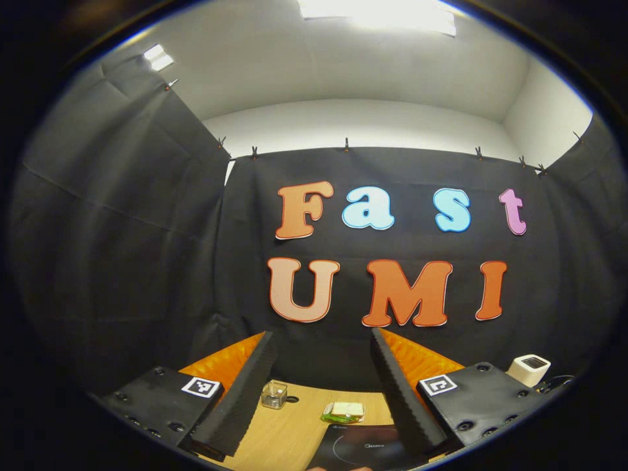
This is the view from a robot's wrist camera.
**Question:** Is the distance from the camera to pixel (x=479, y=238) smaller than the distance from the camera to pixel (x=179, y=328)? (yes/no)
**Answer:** no

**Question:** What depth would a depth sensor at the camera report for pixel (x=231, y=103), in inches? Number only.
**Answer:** 72.3

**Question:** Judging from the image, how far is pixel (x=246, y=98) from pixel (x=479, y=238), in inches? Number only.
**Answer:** 100.9

